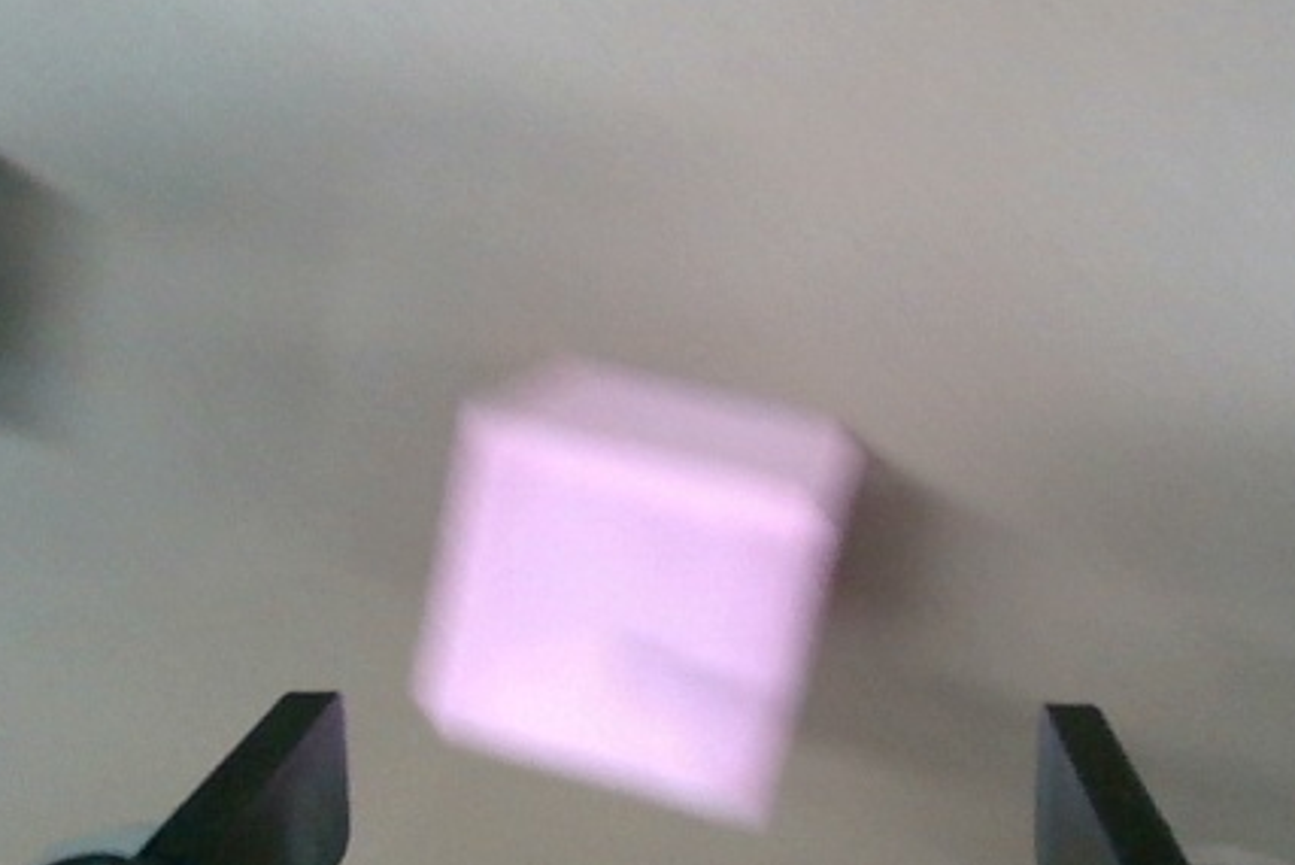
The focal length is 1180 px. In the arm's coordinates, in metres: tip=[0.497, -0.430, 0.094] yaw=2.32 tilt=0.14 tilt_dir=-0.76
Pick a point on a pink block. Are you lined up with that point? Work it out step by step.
Pink block: pixel (641, 529)
Where the gripper would land: (735, 665)
Gap right in the picture: about -0.016 m
Gap up in the picture: about 0.023 m
Picture right, in the arm's axes = (cos(yaw), sin(yaw)) = (cos(2.32), sin(2.32)) = (-0.681, 0.732)
Picture up, in the arm's axes = (-sin(yaw), cos(yaw)) = (-0.732, -0.681)
Move = gap right * picture right + gap up * picture up = -0.016 * (-0.681, 0.732) + 0.023 * (-0.732, -0.681) = (-0.006, -0.027) m
New position = tip + move = (0.497, -0.430) + (-0.006, -0.027) = (0.491, -0.457) m
Length of the move = sqrt((-0.006)^2 + (-0.027)^2) = 0.028 m
Lined up (within 0.02 m)? 0.028 >= 0.02, so no
